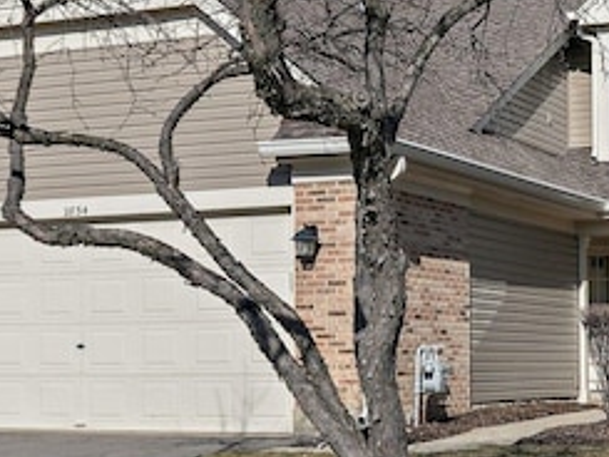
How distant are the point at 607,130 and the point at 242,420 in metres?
7.87

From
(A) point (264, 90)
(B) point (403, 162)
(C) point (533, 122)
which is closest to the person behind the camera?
(A) point (264, 90)

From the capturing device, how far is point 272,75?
22.1 feet

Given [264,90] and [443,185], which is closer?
[264,90]

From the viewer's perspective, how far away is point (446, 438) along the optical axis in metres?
14.2

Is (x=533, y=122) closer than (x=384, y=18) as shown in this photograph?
No

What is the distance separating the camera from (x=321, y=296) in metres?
14.4

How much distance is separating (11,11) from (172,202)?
9.04m

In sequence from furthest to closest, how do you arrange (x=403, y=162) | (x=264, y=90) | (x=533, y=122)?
1. (x=533, y=122)
2. (x=403, y=162)
3. (x=264, y=90)

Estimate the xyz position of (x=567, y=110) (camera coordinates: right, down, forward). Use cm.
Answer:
(383, -172, 2074)

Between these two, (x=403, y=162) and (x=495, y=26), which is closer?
(x=403, y=162)

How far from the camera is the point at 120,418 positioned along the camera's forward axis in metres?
16.0

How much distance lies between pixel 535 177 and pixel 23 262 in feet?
19.9

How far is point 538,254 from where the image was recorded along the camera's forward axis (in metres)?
18.5

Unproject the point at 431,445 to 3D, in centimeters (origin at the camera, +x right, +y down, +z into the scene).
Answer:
(120, 205, 1354)

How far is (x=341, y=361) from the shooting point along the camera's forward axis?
14.1 meters

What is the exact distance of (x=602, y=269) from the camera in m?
20.3

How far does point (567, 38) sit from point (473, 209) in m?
4.72

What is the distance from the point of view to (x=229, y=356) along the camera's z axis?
15434mm

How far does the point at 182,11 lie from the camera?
50.2 feet

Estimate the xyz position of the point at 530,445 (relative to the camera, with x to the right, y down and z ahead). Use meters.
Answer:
(2.12, 2.03, 13.42)

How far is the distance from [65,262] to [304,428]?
11.5 feet

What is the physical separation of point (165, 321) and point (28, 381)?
6.22 ft
